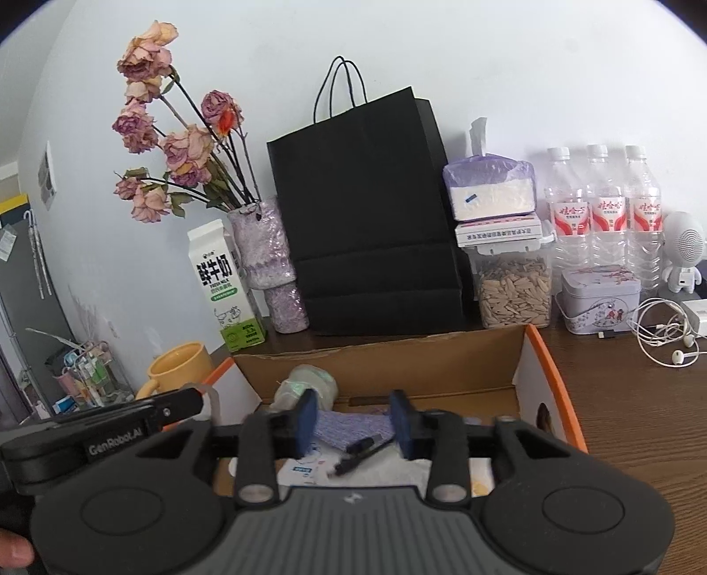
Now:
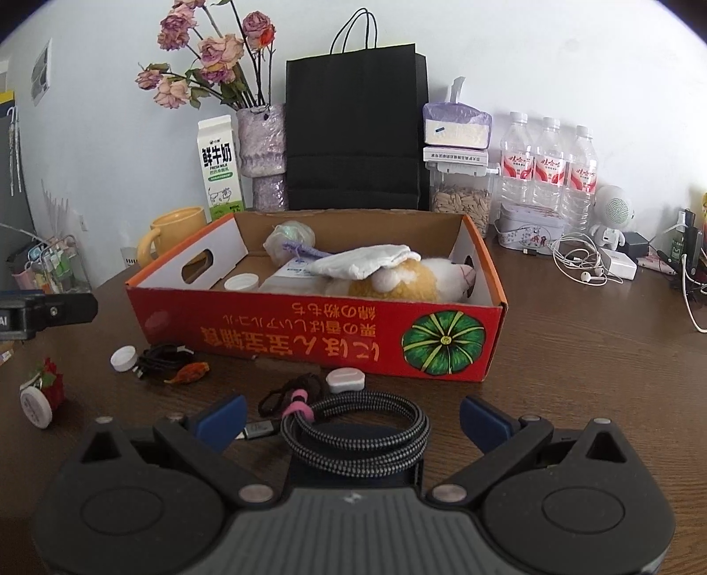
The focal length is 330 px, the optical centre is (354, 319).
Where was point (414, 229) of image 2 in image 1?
[462, 355]
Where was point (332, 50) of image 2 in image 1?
[315, 117]
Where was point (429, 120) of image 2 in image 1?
[454, 189]
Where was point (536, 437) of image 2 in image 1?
on the gripper
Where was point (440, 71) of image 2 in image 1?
[450, 115]
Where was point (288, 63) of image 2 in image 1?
[269, 145]
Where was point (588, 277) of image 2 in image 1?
[681, 357]
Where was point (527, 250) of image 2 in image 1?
[603, 333]
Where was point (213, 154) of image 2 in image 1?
[210, 269]
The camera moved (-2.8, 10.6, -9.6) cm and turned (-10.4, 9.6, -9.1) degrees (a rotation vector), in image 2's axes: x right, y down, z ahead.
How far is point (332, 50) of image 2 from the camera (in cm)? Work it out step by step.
Same point in image 1: (315, 117)
Lens distortion: too large to triangulate
Depth ≈ 49.6 cm
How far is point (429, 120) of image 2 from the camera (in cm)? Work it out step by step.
Same point in image 1: (454, 189)
Lens distortion: too large to triangulate
Depth ≈ 41.5 cm
